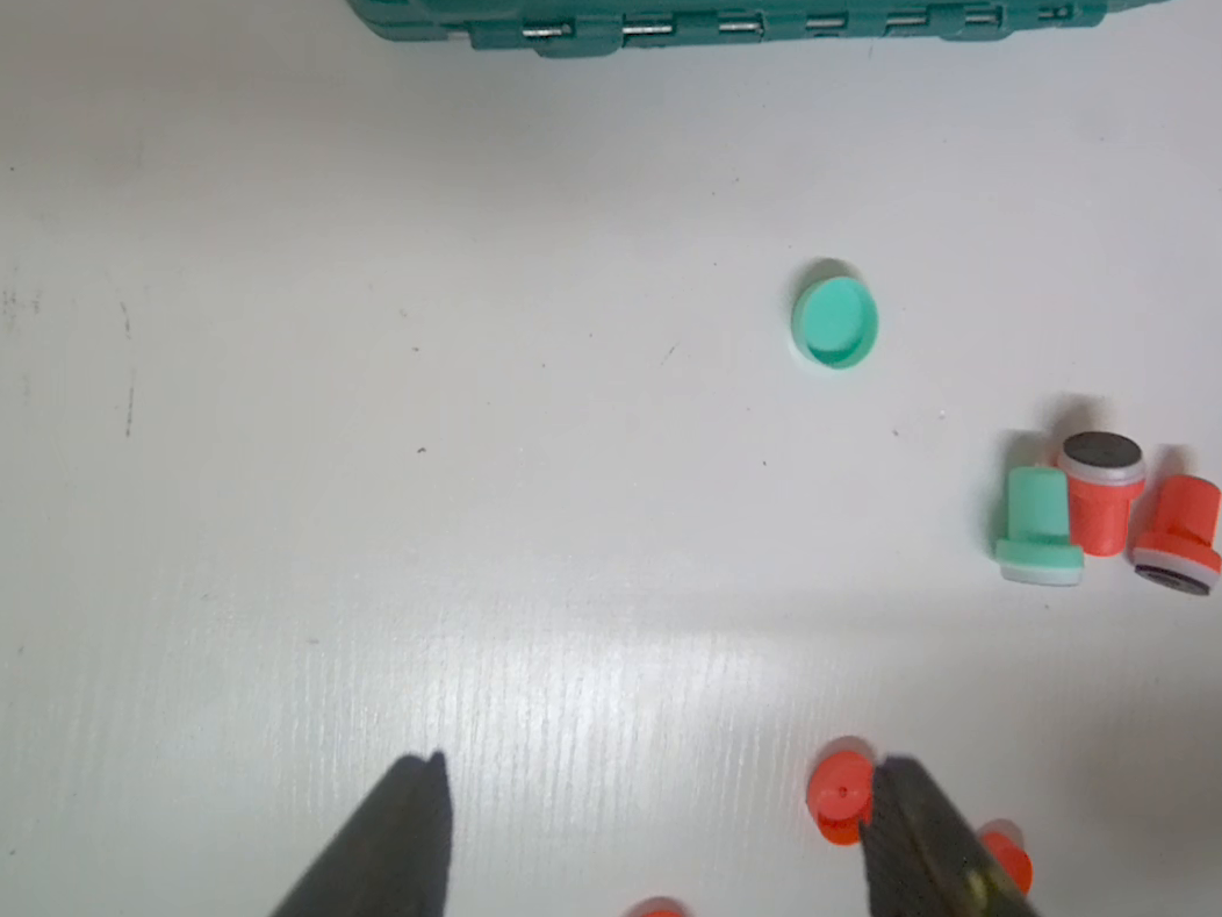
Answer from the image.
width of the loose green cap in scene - 0.03 m
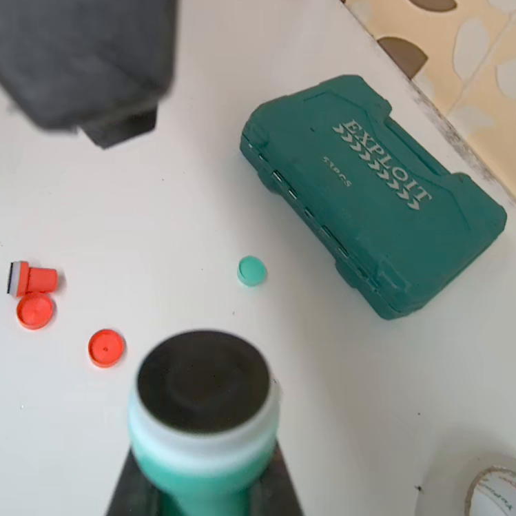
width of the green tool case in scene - 0.24 m
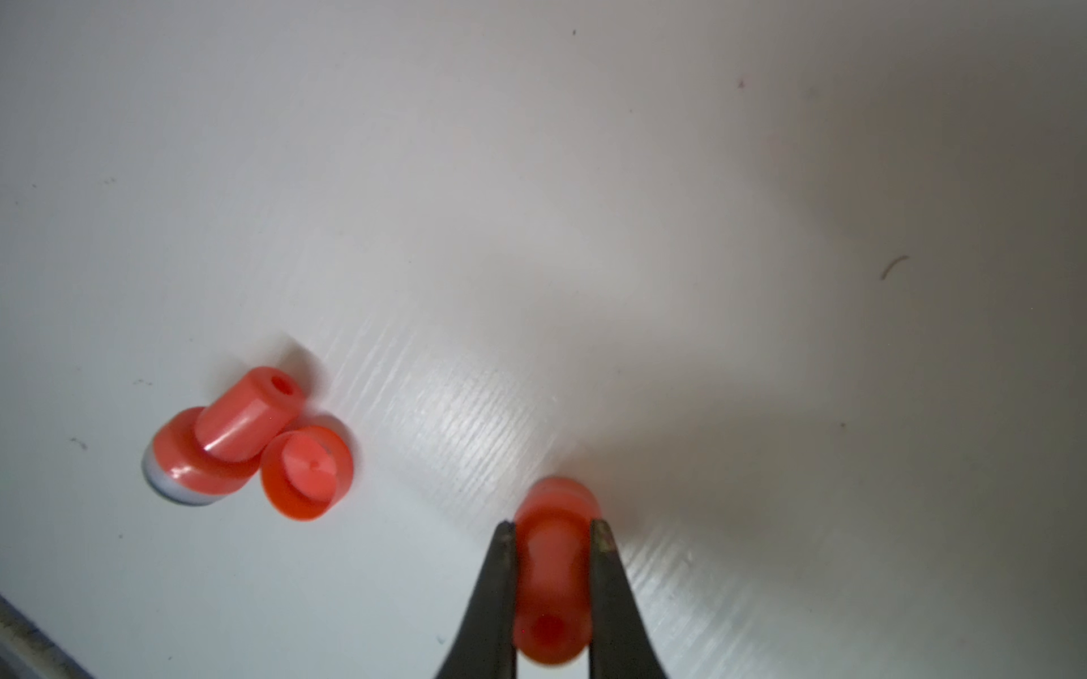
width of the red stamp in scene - 0.02 m
